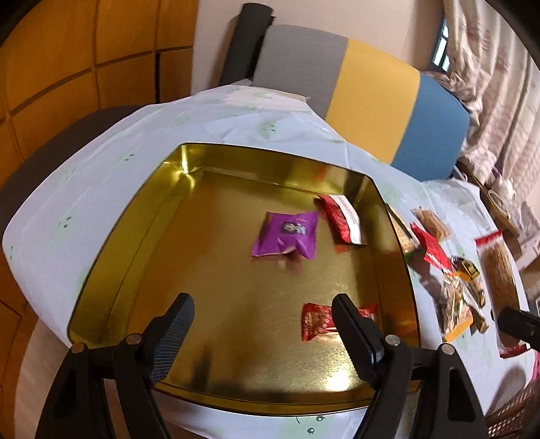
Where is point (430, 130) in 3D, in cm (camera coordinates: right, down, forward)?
(79.0, -45.7, 77.3)

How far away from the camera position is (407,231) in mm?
276

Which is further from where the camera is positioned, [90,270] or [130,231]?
[130,231]

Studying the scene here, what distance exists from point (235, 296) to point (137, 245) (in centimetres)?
12.2

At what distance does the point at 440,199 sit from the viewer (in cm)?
45.3

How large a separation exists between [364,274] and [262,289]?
0.123m

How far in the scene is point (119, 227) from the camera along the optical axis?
165 mm

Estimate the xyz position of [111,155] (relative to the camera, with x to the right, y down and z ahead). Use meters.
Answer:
(-0.304, -0.132, 0.320)

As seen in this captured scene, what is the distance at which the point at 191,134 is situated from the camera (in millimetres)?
392

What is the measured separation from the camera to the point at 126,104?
2.365 ft

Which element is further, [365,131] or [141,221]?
[365,131]

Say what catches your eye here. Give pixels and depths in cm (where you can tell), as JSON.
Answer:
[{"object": "gold tin tray", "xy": [103, 244]}, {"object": "purple packet", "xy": [286, 235], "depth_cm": 21.1}, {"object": "red-and-white packet", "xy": [342, 219], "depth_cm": 26.1}, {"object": "small red packet", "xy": [318, 321], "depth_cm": 18.1}]

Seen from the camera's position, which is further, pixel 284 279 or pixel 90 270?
pixel 284 279

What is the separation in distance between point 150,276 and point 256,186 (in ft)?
0.616

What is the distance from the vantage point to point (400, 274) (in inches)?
7.27

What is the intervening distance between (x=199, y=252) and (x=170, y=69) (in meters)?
1.238

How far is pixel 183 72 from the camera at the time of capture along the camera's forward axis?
1.044 m

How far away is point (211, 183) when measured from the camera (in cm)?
29.7
